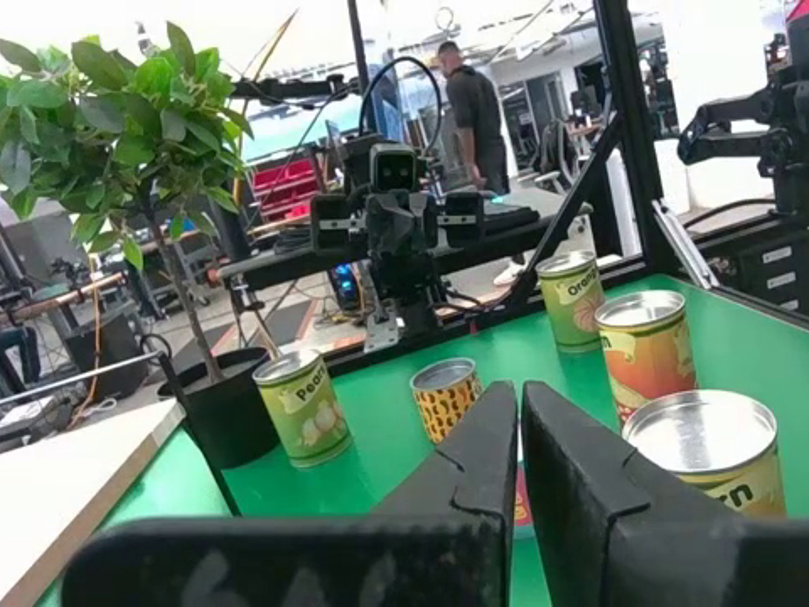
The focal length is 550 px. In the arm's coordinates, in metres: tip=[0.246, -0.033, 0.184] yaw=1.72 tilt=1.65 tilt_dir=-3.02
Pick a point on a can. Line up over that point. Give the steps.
Can: pixel (292, 380)
Going straight down, the gripper lands: below the image
Offset right in the image ~ -0.212 m
Offset up in the image ~ 0.383 m
Image right, in the arm's axes = (cos(yaw), sin(yaw)) = (cos(1.72), sin(1.72)) = (-0.149, 0.989)
Image up, in the arm's axes = (-sin(yaw), cos(yaw)) = (-0.989, -0.149)
Move = offset right * image right + offset up * image up = -0.212 * (-0.149, 0.989) + 0.383 * (-0.989, -0.149) = (-0.347, -0.267) m
Goal = tip + move = (0.246, -0.033) + (-0.347, -0.267) = (-0.101, -0.300) m
Length of the move = sqrt((-0.347)**2 + (-0.267)**2) = 0.438 m
Already lined up (within 0.02 m)? 0.438 >= 0.02, so no
